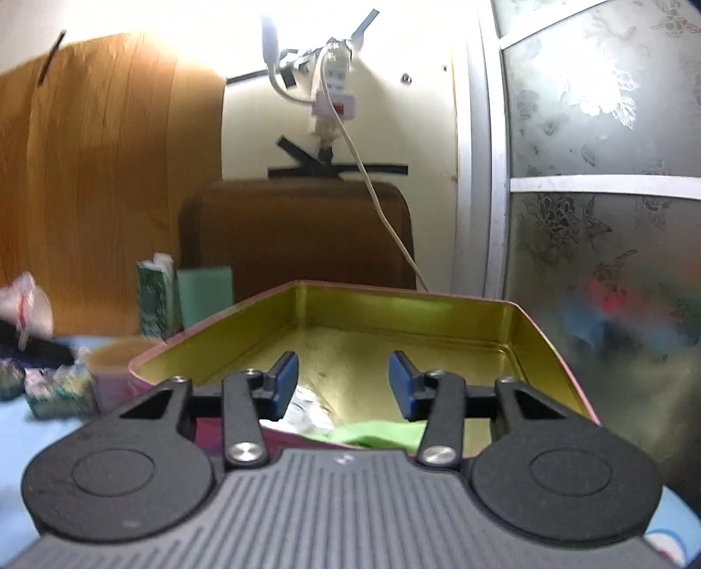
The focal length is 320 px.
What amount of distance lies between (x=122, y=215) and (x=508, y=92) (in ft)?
2.276

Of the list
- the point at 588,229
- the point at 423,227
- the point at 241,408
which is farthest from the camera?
the point at 423,227

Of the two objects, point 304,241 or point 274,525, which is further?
point 304,241

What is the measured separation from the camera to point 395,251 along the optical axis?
53.6 cm

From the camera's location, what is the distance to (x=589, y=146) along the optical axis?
1.042 feet

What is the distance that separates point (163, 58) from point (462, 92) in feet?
1.746

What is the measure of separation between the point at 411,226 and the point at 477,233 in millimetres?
124

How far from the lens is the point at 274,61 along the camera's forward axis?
0.373m

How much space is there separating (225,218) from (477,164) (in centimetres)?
43.8

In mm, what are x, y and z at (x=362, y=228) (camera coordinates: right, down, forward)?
(32, -83, 512)

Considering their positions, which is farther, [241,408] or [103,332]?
[103,332]

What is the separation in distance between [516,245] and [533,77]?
29.2cm

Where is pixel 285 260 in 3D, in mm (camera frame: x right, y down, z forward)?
(-87, -31, 495)

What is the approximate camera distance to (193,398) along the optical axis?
0.082m

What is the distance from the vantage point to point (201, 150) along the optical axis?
443 mm

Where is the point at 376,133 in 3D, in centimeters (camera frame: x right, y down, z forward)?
(5.9, -25.1, 51.6)

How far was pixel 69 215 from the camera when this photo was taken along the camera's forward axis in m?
0.409

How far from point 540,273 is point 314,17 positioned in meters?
0.575

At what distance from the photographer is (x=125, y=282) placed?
46.6 cm

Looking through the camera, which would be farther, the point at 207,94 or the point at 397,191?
the point at 397,191

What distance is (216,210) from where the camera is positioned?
1.515ft

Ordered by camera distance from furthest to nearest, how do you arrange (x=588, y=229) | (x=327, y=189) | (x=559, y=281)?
1. (x=327, y=189)
2. (x=559, y=281)
3. (x=588, y=229)

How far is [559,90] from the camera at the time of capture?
1.133 feet
